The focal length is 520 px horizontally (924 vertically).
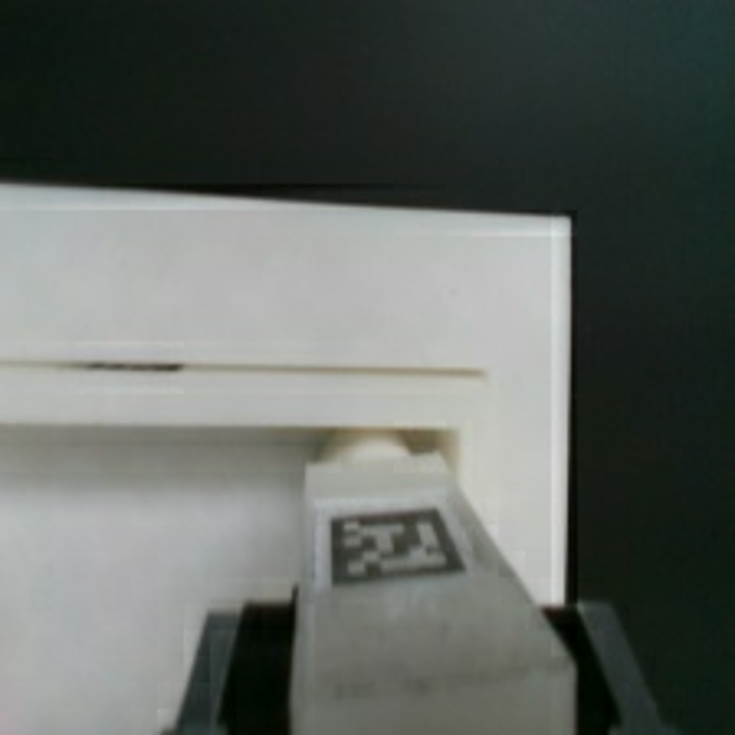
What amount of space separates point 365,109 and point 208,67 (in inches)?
1.62

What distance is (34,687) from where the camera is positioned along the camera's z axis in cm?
13.3

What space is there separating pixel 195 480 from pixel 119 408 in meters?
0.030

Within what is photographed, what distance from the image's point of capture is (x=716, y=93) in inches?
6.02

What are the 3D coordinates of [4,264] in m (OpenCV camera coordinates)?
(-0.074, -0.011, 0.105)

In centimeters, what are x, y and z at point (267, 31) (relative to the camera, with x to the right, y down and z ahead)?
(-2.8, -4.9, 13.6)

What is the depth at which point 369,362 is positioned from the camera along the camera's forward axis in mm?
115

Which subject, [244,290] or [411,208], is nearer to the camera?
[244,290]

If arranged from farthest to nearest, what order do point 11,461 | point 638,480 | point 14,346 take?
point 638,480, point 11,461, point 14,346

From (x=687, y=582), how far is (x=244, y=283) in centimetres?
14.2

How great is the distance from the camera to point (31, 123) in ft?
0.424

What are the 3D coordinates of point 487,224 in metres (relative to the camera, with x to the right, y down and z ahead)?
(0.026, -0.018, 0.118)

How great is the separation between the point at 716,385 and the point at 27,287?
0.182 m

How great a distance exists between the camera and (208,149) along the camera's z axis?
13.5 cm

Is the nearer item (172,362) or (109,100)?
(172,362)

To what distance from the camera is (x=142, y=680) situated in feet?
0.448

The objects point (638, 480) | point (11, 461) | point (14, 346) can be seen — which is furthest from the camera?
point (638, 480)

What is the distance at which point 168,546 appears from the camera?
0.136 m

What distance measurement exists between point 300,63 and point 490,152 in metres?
0.054

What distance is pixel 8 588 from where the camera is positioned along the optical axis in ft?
0.429

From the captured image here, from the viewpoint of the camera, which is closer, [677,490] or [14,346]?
[14,346]

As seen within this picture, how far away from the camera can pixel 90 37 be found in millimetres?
130

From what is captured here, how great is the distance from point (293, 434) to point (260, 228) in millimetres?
39
